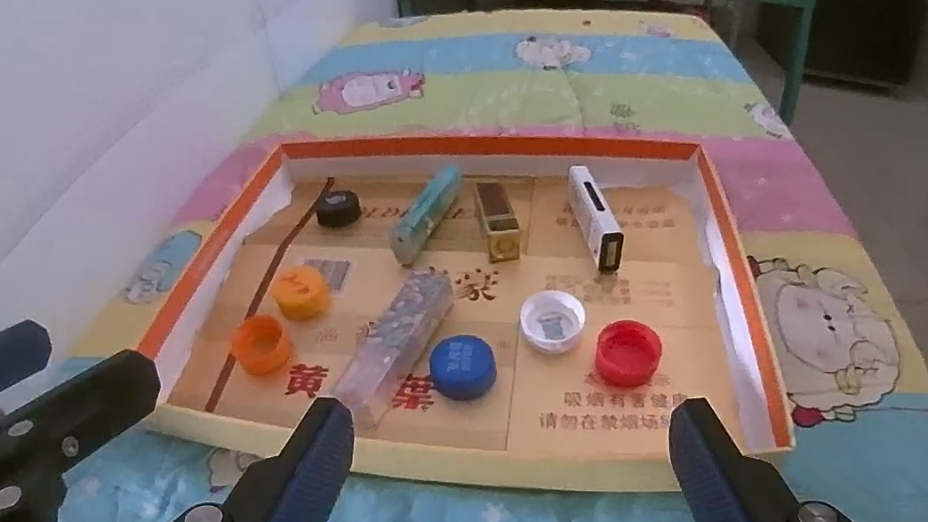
In the picture, is the red cap at (626, 352) further left or further right than the blue cap at (463, 365)?
Answer:
right
Robot gripper fingers open to 40 mm: is the blue cap at (463, 365) too wide to fit between them?
Answer:
no
Do you think the red cap at (626, 352) is too wide for the gripper fingers if they open to 13 mm?
Answer:
yes
